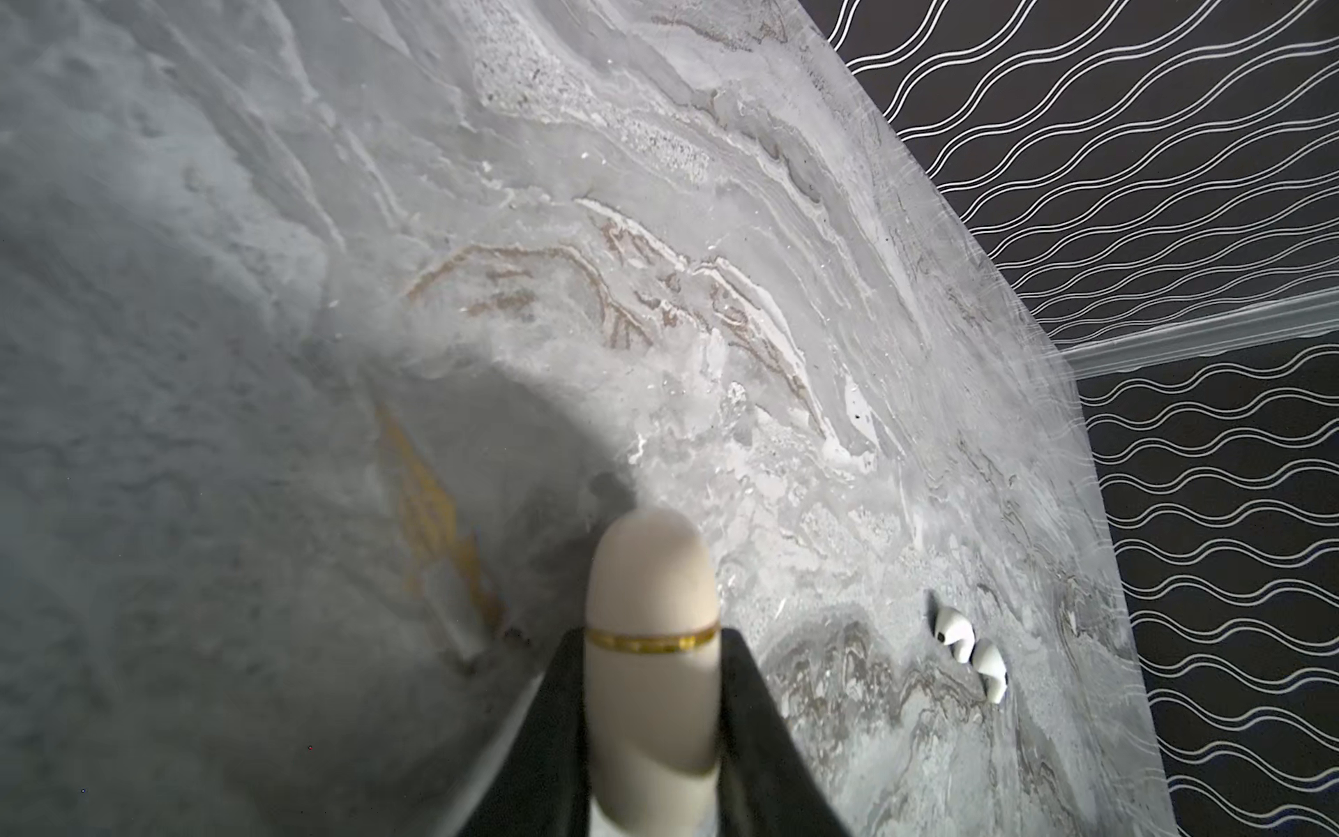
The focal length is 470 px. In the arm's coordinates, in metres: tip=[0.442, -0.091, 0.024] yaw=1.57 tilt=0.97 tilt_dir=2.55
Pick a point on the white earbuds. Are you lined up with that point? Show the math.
White earbuds: pixel (991, 660)
Going straight down, the gripper lands at: (598, 646)
Gap right in the picture ≈ 0.233 m
Gap up in the picture ≈ -0.034 m
Picture right, in the arm's axes = (cos(yaw), sin(yaw)) = (cos(1.57), sin(1.57)) = (0.001, 1.000)
Picture up, in the arm's axes = (-sin(yaw), cos(yaw)) = (-1.000, 0.001)
Move = gap right × picture right + gap up × picture up = 0.233 × (0.001, 1.000) + (-0.034) × (-1.000, 0.001) = (0.034, 0.233) m
Target = tip + move = (0.442, -0.091) + (0.034, 0.233) = (0.476, 0.142) m
Length of the move = √(0.034² + 0.233²) = 0.235 m
Lined up (within 0.02 m)? 0.235 ≥ 0.02, so no
